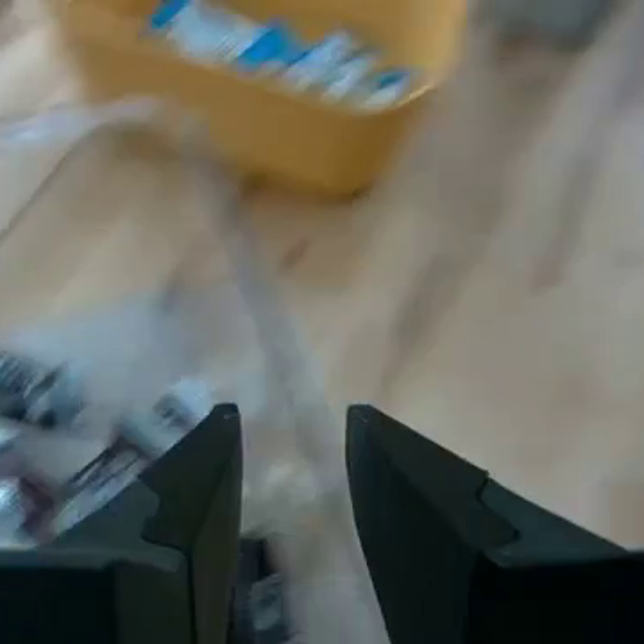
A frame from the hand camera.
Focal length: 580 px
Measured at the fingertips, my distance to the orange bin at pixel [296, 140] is 20 cm.
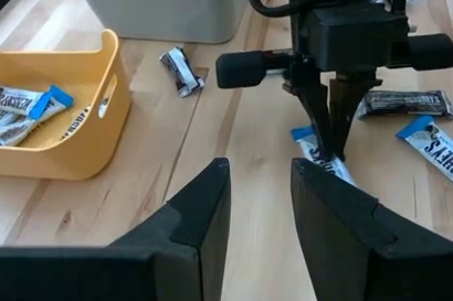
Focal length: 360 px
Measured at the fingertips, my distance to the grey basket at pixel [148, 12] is 35 cm.
